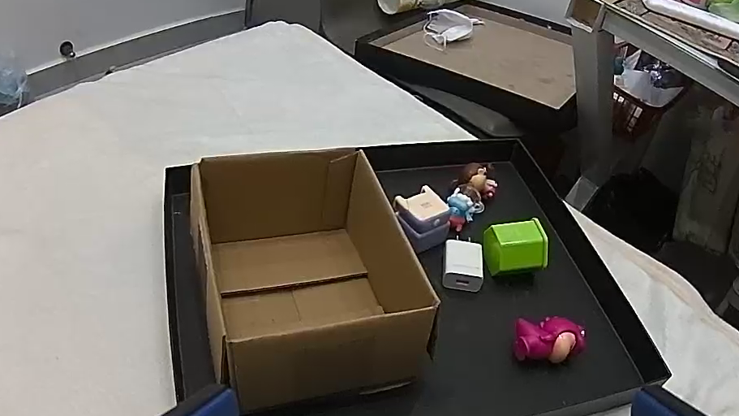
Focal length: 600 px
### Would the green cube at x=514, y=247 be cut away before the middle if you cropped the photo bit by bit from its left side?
No.

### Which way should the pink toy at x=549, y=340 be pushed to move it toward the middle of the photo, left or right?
Left.

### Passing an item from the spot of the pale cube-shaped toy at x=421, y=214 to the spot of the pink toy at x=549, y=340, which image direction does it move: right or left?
Right.

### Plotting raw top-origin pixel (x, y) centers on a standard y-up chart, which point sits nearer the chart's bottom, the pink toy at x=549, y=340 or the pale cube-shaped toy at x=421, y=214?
The pale cube-shaped toy.

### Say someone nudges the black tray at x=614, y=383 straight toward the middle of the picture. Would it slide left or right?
Left.

